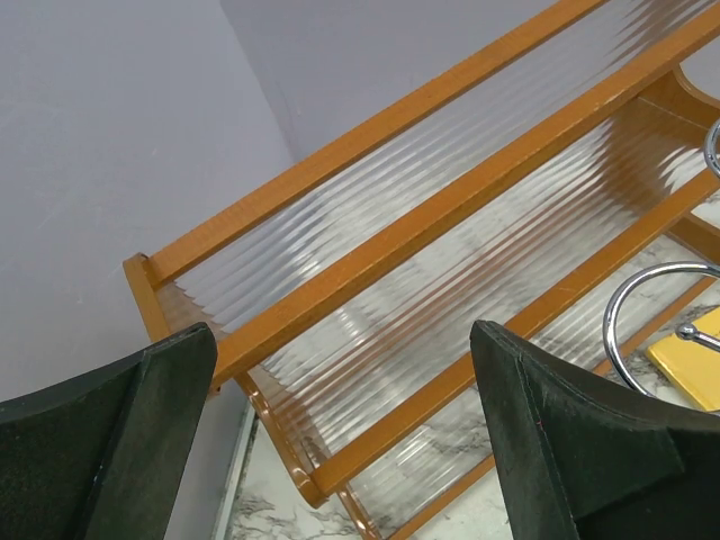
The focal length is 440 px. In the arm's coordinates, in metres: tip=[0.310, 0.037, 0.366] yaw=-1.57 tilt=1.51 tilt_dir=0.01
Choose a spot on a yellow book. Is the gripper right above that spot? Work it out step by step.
Yellow book: pixel (691, 366)
Where the gripper would land: (430, 500)
Gap right in the image ≈ 0.269 m
Gap up in the image ≈ 0.106 m
Image right, in the arm's axes = (cos(yaw), sin(yaw)) = (cos(-1.57), sin(-1.57)) = (0.001, -1.000)
Image up, in the arm's axes = (-sin(yaw), cos(yaw)) = (1.000, 0.001)
Move = gap right × image right + gap up × image up = 0.269 × (0.001, -1.000) + 0.106 × (1.000, 0.001) = (0.106, -0.269) m
New position = tip + move = (0.310, 0.037) + (0.106, -0.269) = (0.416, -0.232) m
Distance to move = √(0.106² + (-0.269)²) = 0.289 m
Lined up (within 0.02 m)? 0.289 ≥ 0.02, so no
